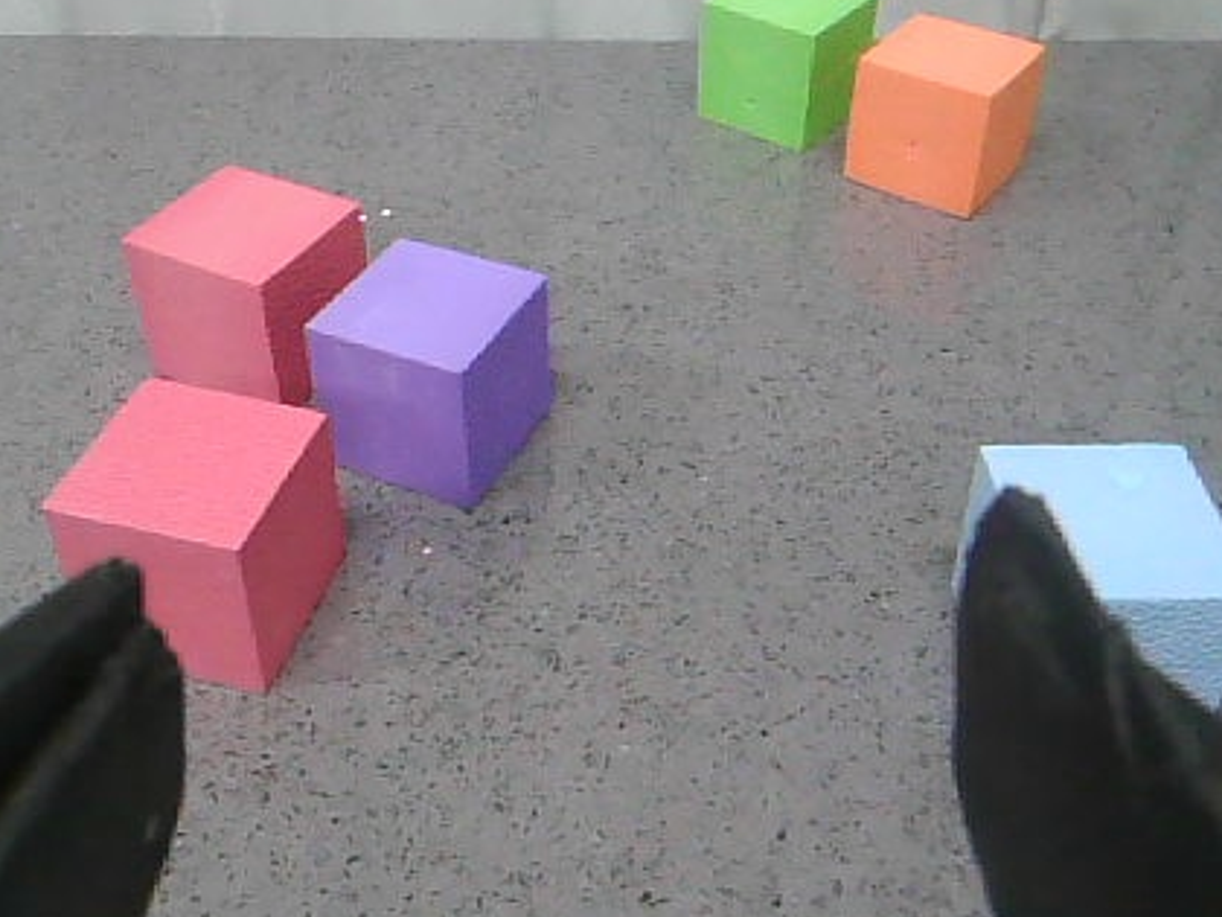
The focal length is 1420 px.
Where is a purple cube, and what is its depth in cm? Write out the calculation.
Location: (432, 353)
Opposite edges: (389, 483), (466, 254)
Size in pixels = √((466 - 389)² + (483 - 254)²) = 242 px
Actual size ≈ 8.3 cm
Depth = focal length · actual size / size in pixels = 1420 · 8.3 / 242 = 48.7 cm
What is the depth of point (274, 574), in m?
0.41
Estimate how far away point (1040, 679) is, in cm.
9.9
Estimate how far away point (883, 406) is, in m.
0.53
